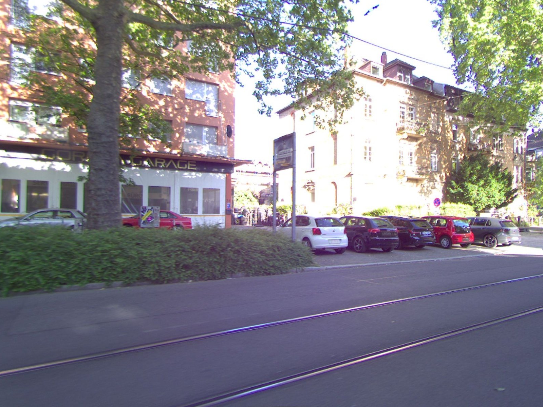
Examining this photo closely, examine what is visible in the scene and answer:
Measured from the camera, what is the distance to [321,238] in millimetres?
11800

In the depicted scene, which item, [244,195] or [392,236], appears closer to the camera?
[392,236]

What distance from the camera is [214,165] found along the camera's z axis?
22.7 m

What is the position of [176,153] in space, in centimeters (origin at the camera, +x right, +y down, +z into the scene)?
(-578, -295, 2074)

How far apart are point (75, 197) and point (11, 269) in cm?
1403

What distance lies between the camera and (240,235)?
9.31 m

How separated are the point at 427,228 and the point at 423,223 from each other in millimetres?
285

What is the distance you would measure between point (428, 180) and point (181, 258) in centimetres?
3125

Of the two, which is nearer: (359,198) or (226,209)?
(226,209)

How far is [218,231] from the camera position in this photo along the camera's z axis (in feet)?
29.5

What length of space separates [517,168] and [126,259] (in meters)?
49.7

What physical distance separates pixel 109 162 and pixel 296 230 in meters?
6.68

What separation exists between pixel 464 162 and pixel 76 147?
3251cm

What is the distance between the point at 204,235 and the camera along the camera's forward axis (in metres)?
8.59

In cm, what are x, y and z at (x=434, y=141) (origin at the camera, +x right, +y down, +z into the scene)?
(1690, -616, 3384)

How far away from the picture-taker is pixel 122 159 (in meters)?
20.2

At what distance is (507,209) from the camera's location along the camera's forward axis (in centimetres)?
4044

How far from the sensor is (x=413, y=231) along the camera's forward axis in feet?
46.8

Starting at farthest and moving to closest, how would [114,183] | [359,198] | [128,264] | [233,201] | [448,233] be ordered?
[233,201] → [359,198] → [448,233] → [114,183] → [128,264]

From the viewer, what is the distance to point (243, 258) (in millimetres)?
8782

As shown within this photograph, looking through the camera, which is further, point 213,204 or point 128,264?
point 213,204

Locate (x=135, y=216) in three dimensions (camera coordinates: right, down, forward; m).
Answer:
(-7.23, 0.66, 18.25)

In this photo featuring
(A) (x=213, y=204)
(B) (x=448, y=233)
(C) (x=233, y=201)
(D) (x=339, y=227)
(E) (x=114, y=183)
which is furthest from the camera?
(C) (x=233, y=201)
